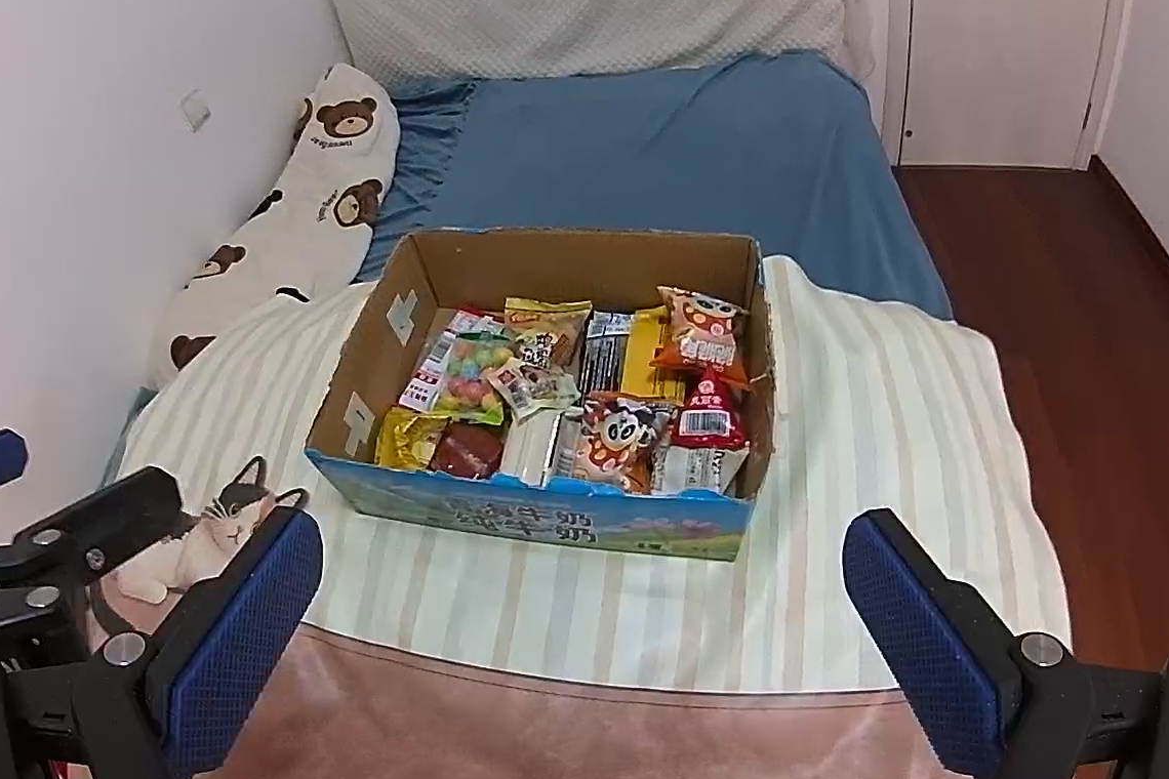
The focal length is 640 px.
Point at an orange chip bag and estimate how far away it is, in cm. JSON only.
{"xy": [707, 326], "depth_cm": 50.0}
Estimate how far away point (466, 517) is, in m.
0.47
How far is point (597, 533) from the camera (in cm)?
44.7
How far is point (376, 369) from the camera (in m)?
0.55
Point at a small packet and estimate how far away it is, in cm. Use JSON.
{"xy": [547, 331], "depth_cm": 56.9}
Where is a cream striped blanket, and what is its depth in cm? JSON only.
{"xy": [889, 410], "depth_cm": 49.5}
